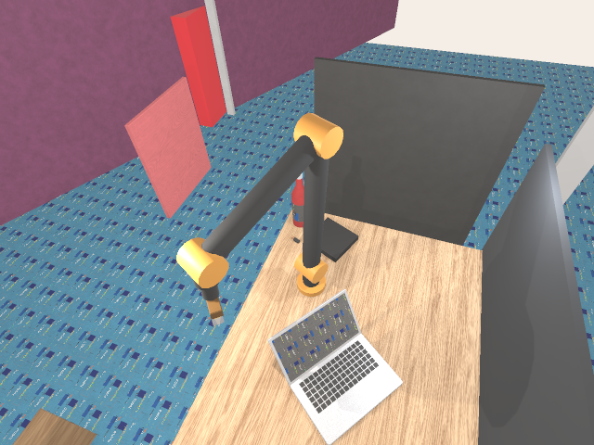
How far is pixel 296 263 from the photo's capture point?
134.7 centimetres

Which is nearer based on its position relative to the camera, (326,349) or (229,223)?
(229,223)

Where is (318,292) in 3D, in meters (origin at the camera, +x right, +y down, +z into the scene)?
(0.088, 0.281, 1.408)

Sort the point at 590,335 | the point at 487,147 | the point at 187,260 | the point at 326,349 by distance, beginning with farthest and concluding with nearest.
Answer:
the point at 590,335, the point at 487,147, the point at 326,349, the point at 187,260

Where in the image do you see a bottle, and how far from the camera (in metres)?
(298, 202), 1.545 metres

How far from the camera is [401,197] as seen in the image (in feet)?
6.429

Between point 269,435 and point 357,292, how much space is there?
0.604 m

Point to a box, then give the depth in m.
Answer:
(336, 239), 1.577 m

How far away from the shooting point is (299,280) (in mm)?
1435

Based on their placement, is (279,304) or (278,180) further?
(279,304)

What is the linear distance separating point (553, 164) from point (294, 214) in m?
0.974

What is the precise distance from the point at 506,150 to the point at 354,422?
50.82 inches

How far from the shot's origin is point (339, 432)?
109.1cm

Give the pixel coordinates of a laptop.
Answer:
(332, 367)

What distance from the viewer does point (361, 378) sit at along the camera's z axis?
1194mm

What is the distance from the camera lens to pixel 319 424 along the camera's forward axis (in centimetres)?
110.8

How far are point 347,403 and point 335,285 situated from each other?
455 mm

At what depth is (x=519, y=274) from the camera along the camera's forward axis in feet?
3.535

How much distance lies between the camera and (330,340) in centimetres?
124.1

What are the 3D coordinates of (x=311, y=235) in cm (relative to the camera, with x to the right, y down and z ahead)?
(4.8, 4.2, 117.8)
